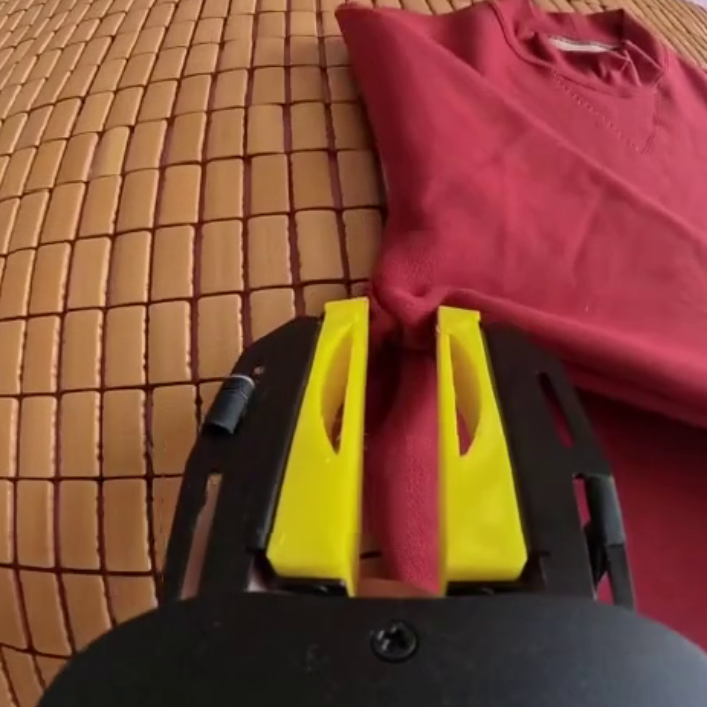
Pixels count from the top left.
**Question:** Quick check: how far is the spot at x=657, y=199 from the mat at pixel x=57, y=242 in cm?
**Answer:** 38.6 centimetres

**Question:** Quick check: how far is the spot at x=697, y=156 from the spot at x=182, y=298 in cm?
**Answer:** 39.5 centimetres

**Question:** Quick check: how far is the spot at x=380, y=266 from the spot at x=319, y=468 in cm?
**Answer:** 13.3 centimetres

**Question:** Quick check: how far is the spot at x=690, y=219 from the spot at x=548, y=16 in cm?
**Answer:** 24.2 centimetres

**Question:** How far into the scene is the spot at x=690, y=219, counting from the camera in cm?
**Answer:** 23.3 centimetres

